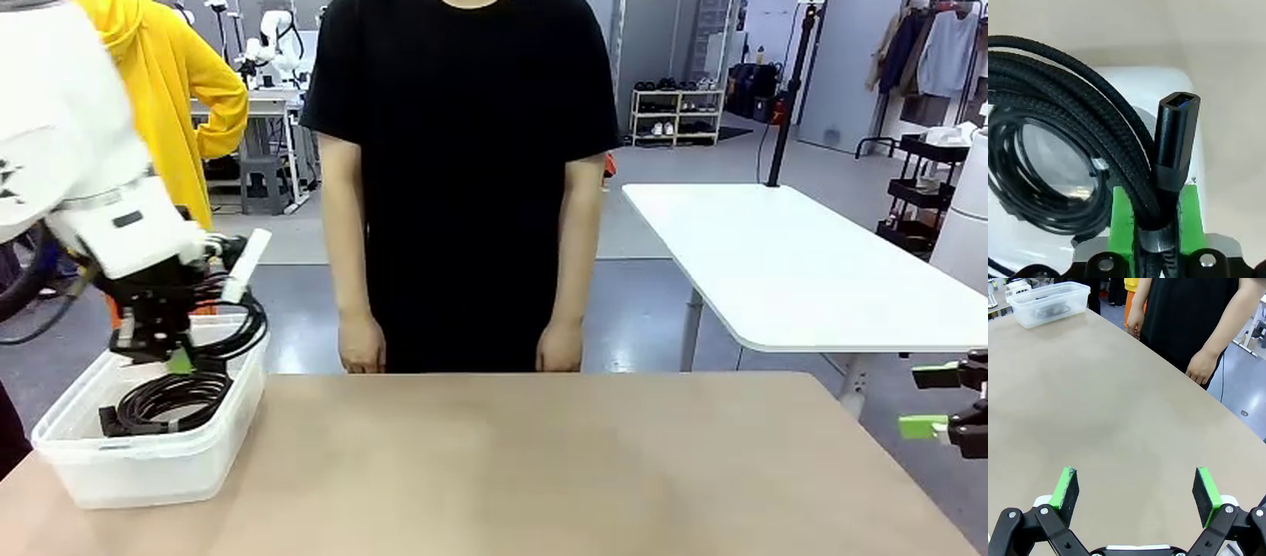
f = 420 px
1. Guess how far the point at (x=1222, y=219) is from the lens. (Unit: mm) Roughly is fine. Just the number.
436
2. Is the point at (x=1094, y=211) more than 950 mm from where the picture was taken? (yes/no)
No
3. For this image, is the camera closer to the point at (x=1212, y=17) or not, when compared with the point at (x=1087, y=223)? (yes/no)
Yes
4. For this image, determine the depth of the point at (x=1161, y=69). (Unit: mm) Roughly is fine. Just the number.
379
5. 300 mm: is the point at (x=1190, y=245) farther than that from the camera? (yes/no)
No
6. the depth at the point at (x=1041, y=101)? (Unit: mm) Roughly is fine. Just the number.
133
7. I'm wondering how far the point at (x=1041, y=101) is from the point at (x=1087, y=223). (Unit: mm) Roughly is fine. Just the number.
307
